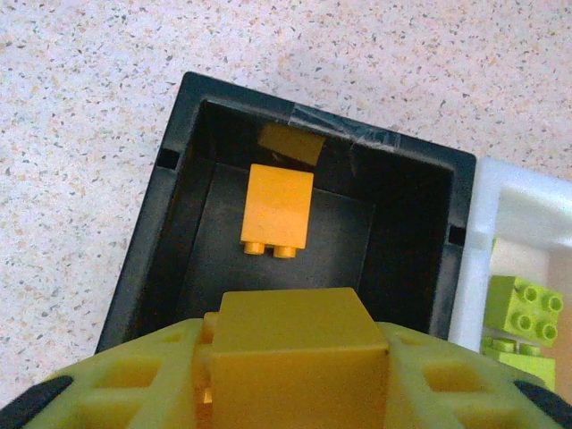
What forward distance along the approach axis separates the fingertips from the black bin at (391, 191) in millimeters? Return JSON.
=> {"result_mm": 95}
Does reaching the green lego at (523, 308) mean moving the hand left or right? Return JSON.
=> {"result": "right"}
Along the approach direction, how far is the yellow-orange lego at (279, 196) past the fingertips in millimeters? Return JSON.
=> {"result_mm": 88}
